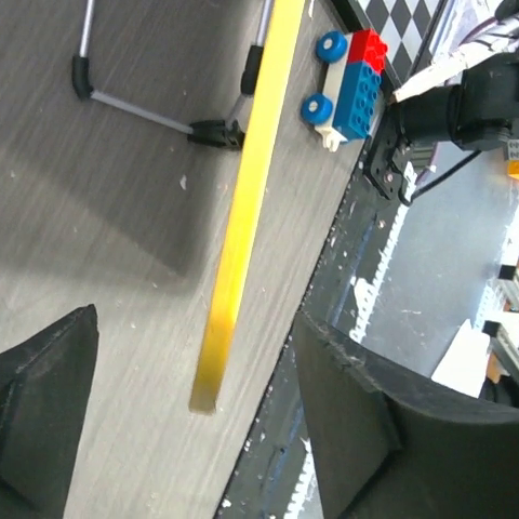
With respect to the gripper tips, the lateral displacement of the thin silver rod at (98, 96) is 7 cm to the left.
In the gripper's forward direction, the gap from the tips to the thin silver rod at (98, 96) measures 20 cm.
